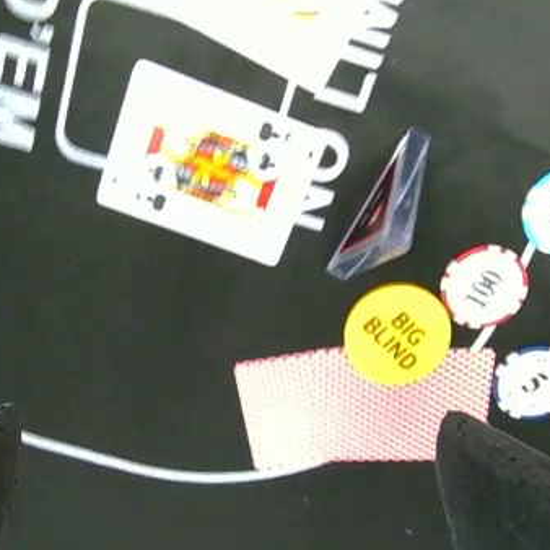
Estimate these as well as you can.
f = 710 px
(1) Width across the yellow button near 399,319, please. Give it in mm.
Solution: My estimate is 50 mm.
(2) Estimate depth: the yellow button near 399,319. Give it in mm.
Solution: The camera is 331 mm from the yellow button near 399,319.
